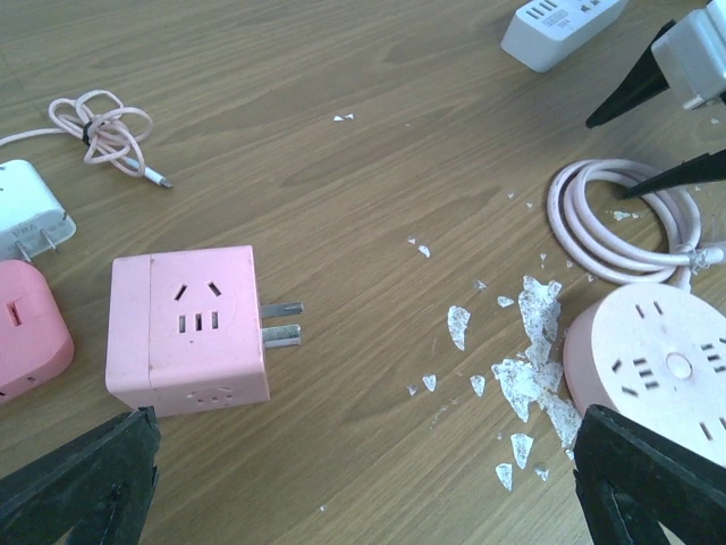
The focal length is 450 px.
how far apart the spot at (40, 462) and the spot at (554, 319)
(Unit: cm) No need to be exact. -> 26
how far apart the spot at (322, 374) and the spot at (180, 216)
(Unit: cm) No need to be exact. -> 13
how far apart the spot at (236, 455) and the spot at (587, 135)
(Unit: cm) No need to be exact. -> 35
For this image, determine the depth of the spot at (554, 319). (Unit: cm) No need to be exact. -> 27
how far away is the spot at (587, 135) from the camera in this shot
(Unit: cm) No need to be exact. -> 36
How far away from the viewer does the spot at (83, 187) sit? (Unit: cm) No need to be exact. -> 27
Of the two, the spot at (180, 216) and the spot at (236, 455), which is closest to the camera? -> spot at (236, 455)
